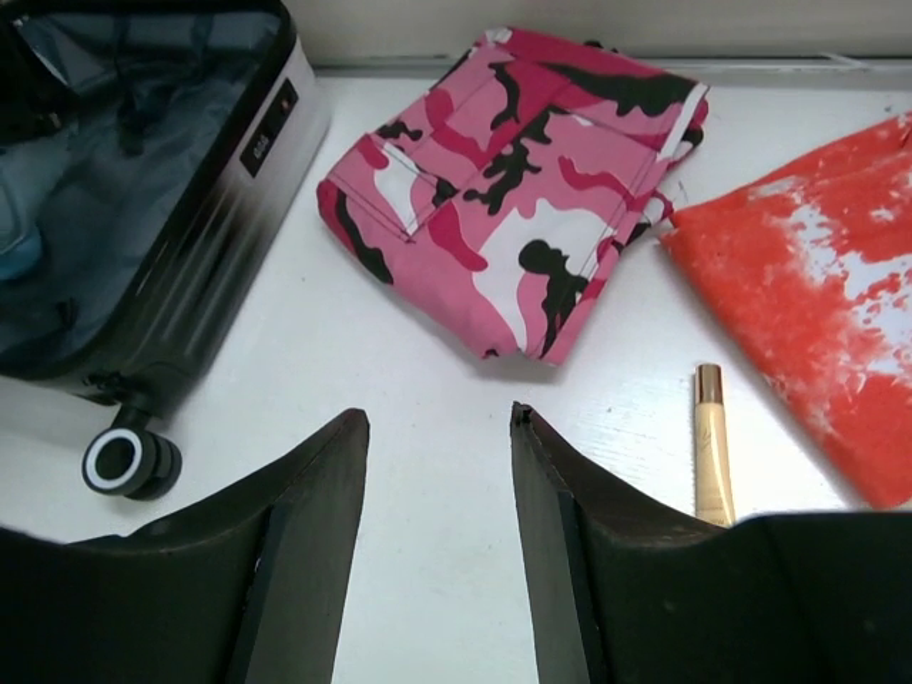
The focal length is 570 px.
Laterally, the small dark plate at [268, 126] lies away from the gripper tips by 6.4 inches left.
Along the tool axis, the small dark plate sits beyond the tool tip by 15.3 inches.
